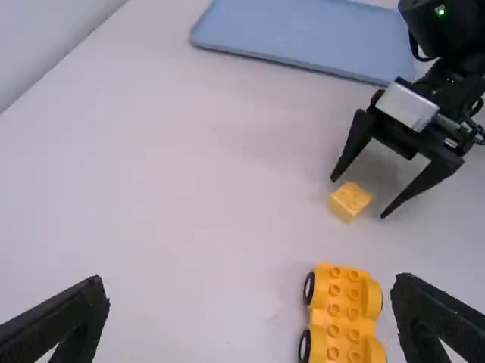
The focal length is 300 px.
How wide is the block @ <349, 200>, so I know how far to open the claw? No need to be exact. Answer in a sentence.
It's about 4 cm across.
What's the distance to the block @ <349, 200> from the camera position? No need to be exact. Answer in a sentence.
The block @ <349, 200> sits about 31 cm away.
